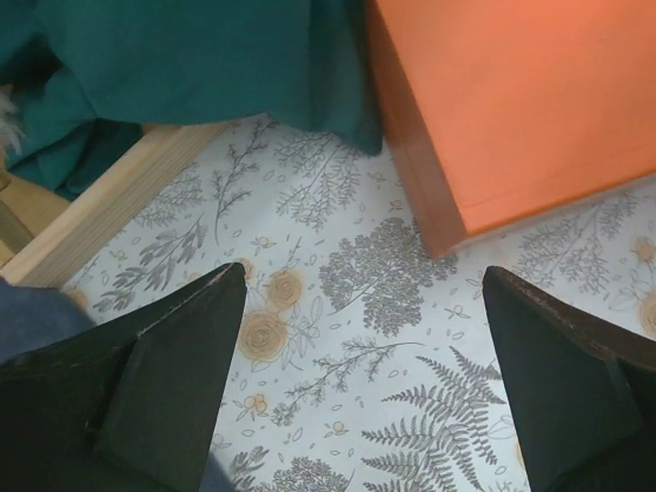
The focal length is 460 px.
Relative to the camera, the orange box at 554,68 sits at a depth of 253 millimeters.
The horizontal offset in the image from the tool tip to the orange box at 554,68 is 103 millimeters right.
